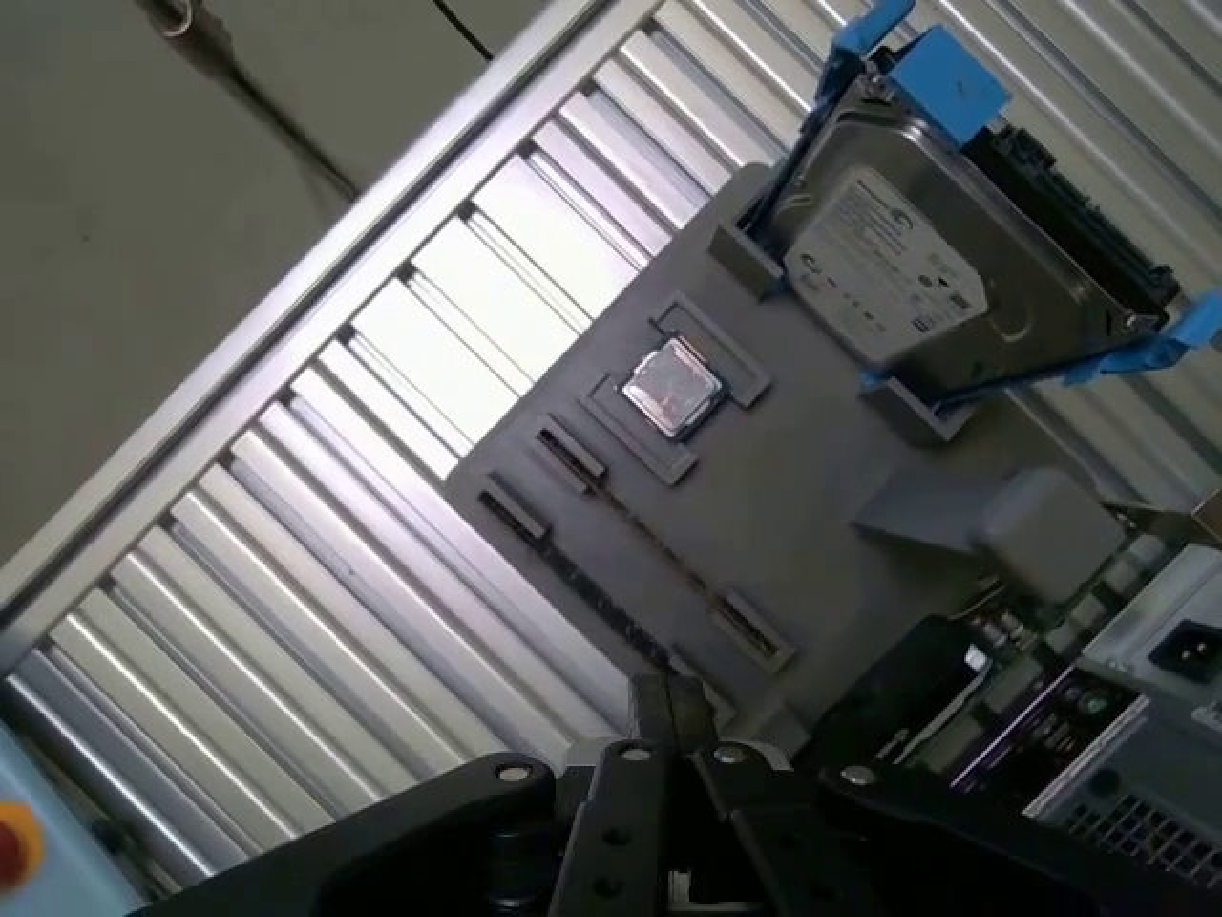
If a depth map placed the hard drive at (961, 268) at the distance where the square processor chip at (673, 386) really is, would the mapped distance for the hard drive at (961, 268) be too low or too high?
too high
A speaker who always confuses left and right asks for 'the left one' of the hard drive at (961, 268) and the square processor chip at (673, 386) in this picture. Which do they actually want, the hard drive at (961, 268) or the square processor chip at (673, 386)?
the hard drive
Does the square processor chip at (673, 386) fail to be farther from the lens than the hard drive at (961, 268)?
no
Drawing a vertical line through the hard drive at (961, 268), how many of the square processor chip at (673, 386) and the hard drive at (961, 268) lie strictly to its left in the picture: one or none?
one
